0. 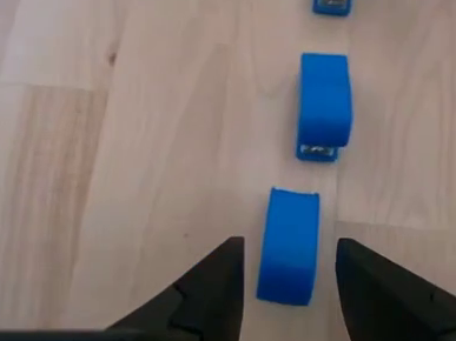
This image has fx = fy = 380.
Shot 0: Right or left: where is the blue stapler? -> right
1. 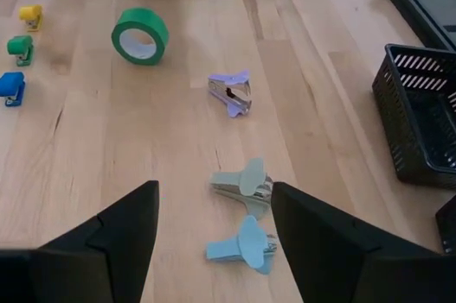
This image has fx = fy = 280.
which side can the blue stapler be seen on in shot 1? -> left
